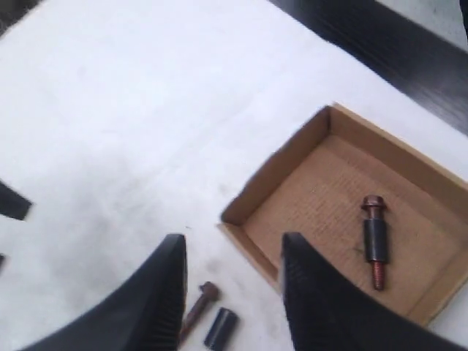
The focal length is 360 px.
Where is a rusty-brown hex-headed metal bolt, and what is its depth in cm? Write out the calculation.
Location: (376, 243)
Endpoints: (373, 195), (377, 289)
Size in pixels = √((377 − 373)² + (289 − 195)²) = 94 px
True size ≈ 7.5 cm
Depth = focal length × true size / size in pixels = 360 × 7.5 / 94 = 28.7 cm
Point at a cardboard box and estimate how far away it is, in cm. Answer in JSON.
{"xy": [311, 186], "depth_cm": 32.9}
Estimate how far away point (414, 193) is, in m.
0.301
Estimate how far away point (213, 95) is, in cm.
40.4
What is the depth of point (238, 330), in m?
0.304
